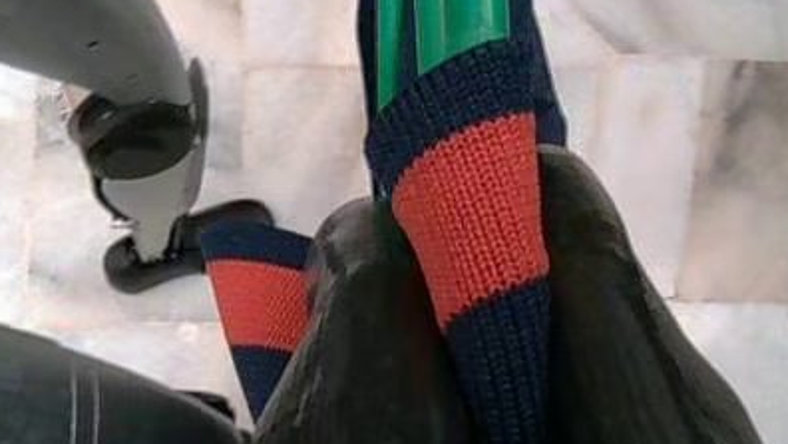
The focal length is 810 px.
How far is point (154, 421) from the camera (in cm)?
38.4
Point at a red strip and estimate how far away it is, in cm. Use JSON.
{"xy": [468, 198], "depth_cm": 6.2}
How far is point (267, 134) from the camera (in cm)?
92.2
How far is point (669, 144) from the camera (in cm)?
93.2
